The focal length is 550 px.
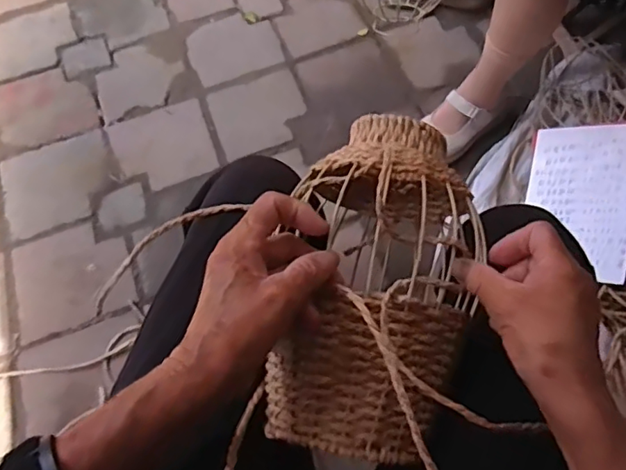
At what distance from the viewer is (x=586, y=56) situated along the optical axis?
1028mm

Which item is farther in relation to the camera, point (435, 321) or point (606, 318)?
point (606, 318)

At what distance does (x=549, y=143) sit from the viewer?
92.9 cm

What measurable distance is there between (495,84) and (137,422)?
2.763ft

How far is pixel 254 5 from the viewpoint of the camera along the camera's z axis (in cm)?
129.3

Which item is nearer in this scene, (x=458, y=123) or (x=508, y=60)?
(x=508, y=60)

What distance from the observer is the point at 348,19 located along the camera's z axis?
49.02 inches

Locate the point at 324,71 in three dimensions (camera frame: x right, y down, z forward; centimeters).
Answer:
(3.0, -36.3, 119.0)

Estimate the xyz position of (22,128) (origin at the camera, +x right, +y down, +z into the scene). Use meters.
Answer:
(-0.585, -0.224, 1.194)

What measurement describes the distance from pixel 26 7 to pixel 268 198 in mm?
1300

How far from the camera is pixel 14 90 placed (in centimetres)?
125.0

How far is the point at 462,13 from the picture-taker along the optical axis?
1.209 metres

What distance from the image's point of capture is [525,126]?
1018 millimetres

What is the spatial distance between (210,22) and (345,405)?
1131 millimetres

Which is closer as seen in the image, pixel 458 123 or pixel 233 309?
pixel 233 309

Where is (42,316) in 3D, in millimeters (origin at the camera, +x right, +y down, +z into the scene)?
(-446, 130, 1007)

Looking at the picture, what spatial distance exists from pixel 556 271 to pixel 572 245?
0.570 feet

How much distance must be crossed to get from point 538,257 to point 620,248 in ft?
1.754

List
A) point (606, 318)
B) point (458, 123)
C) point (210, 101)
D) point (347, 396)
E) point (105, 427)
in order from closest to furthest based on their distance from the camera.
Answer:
1. point (105, 427)
2. point (347, 396)
3. point (606, 318)
4. point (458, 123)
5. point (210, 101)

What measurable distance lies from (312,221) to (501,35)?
25.77 inches

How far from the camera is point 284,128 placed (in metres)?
1.102

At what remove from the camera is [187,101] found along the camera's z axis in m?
1.185

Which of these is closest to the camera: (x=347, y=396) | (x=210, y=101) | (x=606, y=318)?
(x=347, y=396)
